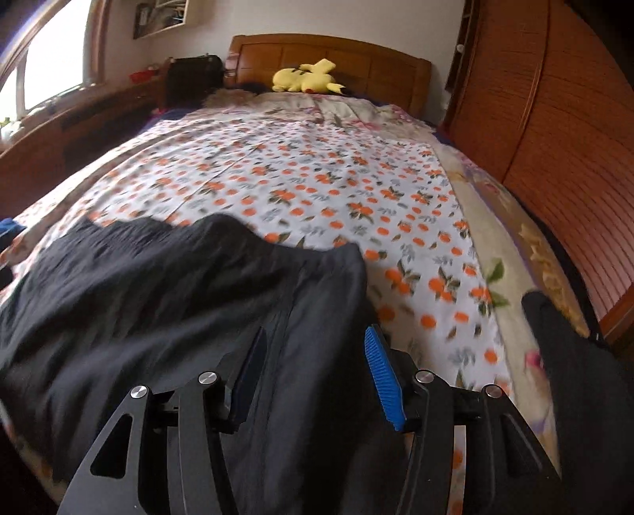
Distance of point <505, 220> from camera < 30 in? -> Yes.
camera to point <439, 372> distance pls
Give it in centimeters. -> I'd estimate 21.7 cm.
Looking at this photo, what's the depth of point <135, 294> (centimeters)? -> Depth: 17.2 cm.
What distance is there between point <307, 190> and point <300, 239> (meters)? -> They're about 0.151 m apart.
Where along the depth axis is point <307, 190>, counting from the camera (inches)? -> Its depth is about 17.4 in.
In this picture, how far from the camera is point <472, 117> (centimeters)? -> Roughly 90.7 cm.
